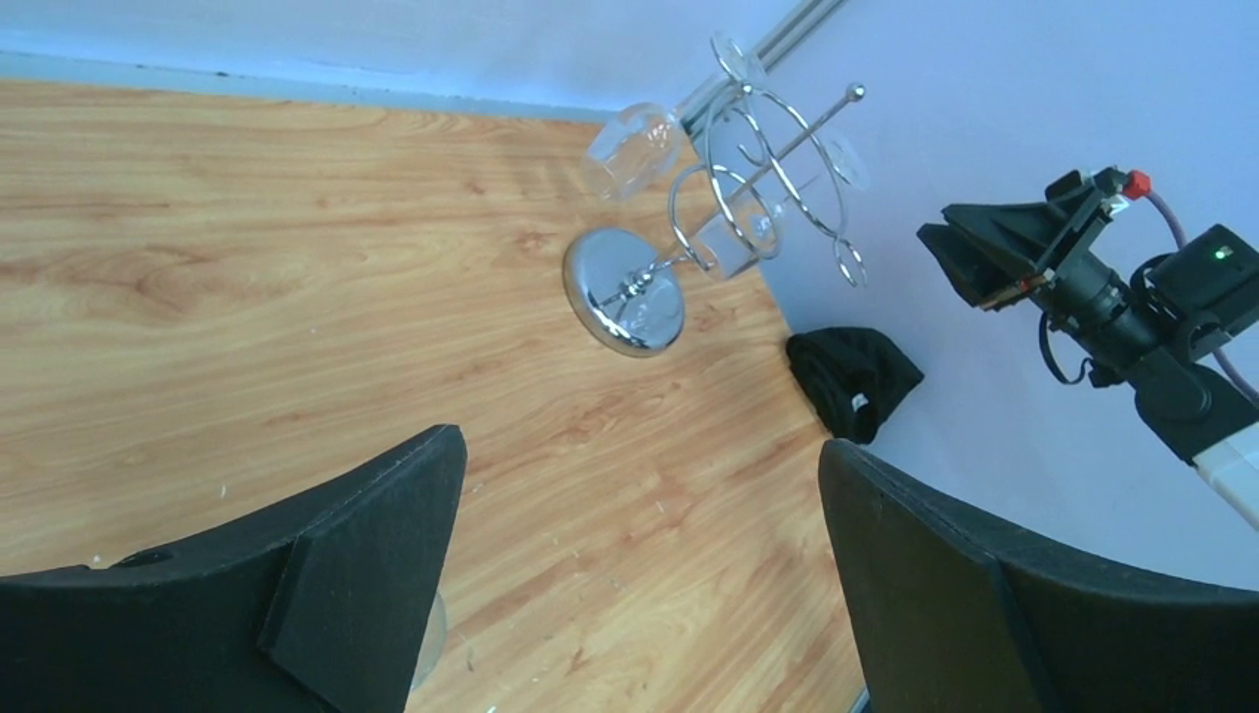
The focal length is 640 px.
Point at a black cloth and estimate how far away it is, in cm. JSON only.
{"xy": [854, 372], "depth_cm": 78.8}
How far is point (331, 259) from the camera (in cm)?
48.5
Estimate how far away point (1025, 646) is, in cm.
6.7
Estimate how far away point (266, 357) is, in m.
0.425
